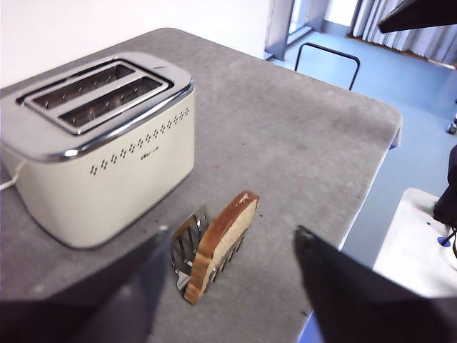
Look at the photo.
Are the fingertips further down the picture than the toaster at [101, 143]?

Yes.

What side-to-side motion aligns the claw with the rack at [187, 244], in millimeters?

68 mm left.

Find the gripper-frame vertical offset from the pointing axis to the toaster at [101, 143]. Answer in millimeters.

24 mm down.

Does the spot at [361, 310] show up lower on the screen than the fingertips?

Yes.

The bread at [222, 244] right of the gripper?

No.

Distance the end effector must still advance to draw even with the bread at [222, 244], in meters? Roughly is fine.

0.18 m.

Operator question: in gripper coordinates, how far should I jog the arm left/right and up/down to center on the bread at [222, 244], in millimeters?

12 mm left, 120 mm down.

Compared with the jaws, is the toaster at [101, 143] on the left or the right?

Left.

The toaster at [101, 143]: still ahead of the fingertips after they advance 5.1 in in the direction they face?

Yes.

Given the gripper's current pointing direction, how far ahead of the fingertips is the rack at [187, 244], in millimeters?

295 mm.

